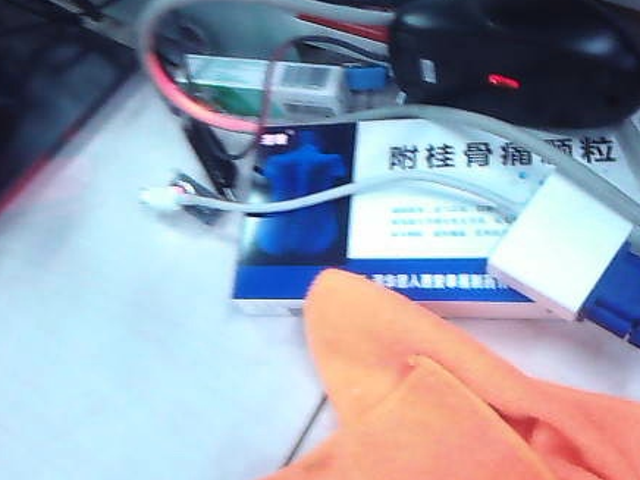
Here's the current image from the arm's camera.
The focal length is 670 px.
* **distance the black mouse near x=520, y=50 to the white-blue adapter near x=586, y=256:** 8.8cm
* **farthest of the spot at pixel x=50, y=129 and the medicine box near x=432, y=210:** the spot at pixel x=50, y=129
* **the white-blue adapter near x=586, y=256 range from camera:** 26.3cm
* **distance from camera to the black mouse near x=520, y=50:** 27.5cm
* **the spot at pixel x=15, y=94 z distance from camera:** 41.1cm
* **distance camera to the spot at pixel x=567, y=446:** 24.1cm
